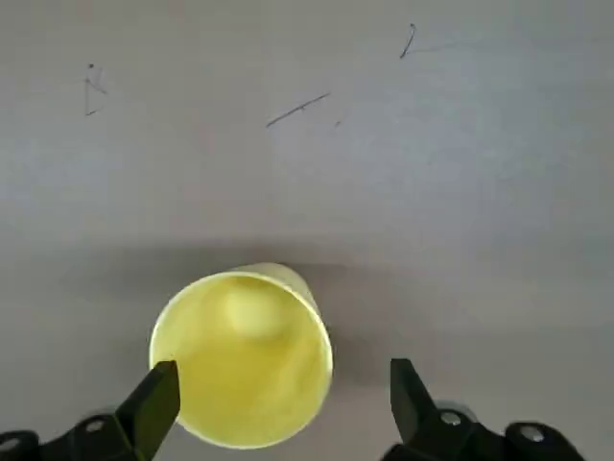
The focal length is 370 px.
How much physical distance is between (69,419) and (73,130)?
0.626 feet

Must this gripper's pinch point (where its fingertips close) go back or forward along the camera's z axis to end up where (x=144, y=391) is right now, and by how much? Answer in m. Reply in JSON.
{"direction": "back", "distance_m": 0.040}

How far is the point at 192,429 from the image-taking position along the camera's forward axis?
0.153m

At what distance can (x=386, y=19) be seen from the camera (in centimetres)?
21.6

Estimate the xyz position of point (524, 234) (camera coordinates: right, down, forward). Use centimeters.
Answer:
(13.1, 0.2, 22.4)

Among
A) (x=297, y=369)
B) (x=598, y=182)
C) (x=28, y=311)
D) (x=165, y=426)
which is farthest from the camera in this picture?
(x=28, y=311)

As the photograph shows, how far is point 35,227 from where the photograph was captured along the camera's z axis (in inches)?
9.31

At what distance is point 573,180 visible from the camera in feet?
0.721

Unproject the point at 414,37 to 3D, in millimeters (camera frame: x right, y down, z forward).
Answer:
(63, -114, 216)

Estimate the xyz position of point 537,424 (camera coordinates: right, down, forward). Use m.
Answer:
(0.057, 0.048, 0.092)

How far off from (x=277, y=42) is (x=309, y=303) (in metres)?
0.159

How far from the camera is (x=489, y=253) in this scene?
226 mm

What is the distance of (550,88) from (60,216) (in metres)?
0.309

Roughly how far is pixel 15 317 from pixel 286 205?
7.63 inches

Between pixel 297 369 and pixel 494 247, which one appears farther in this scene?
pixel 494 247

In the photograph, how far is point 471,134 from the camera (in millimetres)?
220

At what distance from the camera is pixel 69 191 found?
0.766 feet

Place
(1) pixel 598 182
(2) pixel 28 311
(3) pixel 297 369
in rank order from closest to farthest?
(3) pixel 297 369 < (1) pixel 598 182 < (2) pixel 28 311

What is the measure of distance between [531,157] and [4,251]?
1.100 feet

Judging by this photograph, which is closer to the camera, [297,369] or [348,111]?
[297,369]

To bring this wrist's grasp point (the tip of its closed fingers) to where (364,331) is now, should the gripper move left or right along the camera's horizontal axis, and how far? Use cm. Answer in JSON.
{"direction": "right", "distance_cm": 4.4}

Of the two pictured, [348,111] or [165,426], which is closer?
[165,426]

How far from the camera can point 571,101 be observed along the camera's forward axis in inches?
8.50

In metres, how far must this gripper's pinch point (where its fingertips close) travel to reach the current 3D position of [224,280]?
0.081

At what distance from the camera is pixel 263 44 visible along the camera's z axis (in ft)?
0.723

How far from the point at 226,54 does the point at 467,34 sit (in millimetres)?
142

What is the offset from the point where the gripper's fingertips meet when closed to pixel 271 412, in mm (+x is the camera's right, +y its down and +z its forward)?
(-8, 27, 13)
